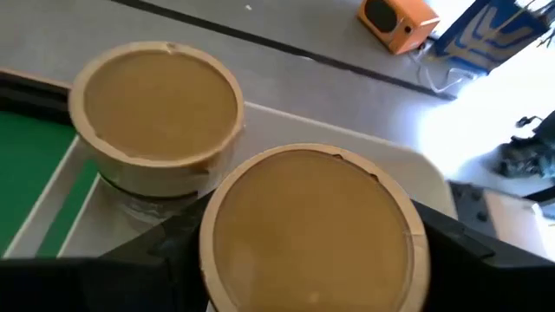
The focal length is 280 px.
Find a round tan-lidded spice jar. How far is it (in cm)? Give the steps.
Position in the image: (157, 95)
Opposite edges: (156, 42), (156, 197)
Apparent size = 197 - 42 = 155 px
Actual size ≈ 6.6 cm
Distance = focal length * actual size / apparent size = 280 * 6.6 / 155 = 11.9 cm
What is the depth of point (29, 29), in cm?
121.9
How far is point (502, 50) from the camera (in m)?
2.026
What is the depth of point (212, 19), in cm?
159.1
